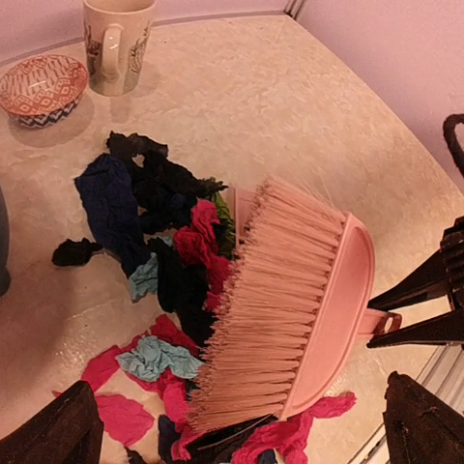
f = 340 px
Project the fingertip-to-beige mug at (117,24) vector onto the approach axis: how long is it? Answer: 13.0 inches
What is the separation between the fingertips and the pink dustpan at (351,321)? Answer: 5.0 inches
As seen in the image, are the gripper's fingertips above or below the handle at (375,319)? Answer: below
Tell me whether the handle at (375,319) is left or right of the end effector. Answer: right
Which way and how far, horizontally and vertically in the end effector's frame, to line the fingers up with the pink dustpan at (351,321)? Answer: right: 2.8 inches, down: 2.0 inches
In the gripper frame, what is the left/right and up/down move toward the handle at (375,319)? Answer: right: 3.8 inches, down: 2.6 inches
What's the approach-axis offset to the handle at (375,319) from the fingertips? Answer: 4.3 inches
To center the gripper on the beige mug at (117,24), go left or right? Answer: left
